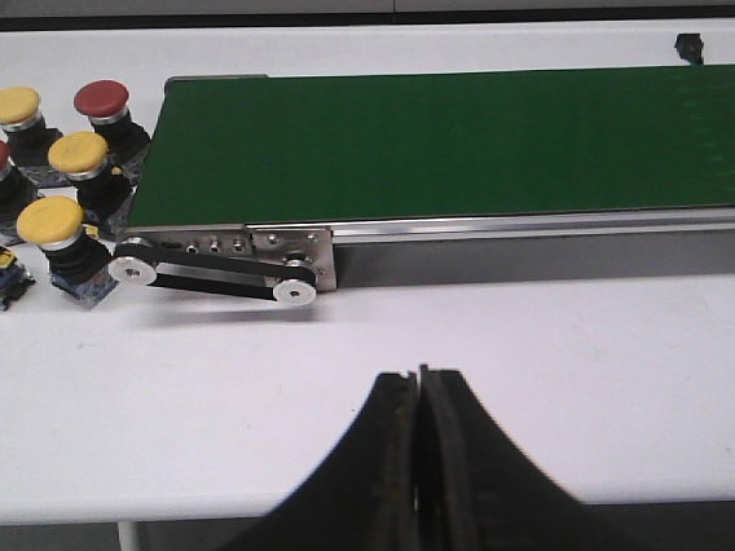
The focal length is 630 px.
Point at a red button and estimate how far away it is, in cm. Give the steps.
Pixel: (101, 98)
Edges: (74, 98), (127, 98)
Span in pixels = 127 - 74 = 53 px
Physical span ~ 3.7 cm
Distance from the camera = focal length * physical span / span in pixels = 630 * 3.7 / 53 = 44.0 cm
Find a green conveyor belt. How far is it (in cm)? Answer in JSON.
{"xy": [249, 150], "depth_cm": 44.0}
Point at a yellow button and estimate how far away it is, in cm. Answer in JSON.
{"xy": [49, 219], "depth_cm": 39.6}
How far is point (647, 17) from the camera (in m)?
0.67
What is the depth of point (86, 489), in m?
0.37
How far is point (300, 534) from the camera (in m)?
0.07
